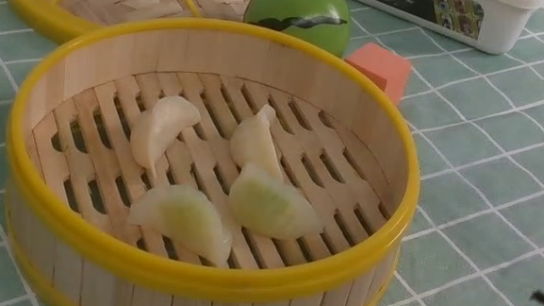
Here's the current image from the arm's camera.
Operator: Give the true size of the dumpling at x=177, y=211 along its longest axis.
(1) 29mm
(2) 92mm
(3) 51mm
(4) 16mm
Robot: (3)
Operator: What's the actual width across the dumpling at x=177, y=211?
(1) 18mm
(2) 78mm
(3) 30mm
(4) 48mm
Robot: (3)
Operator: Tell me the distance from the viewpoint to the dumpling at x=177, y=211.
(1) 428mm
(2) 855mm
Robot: (1)
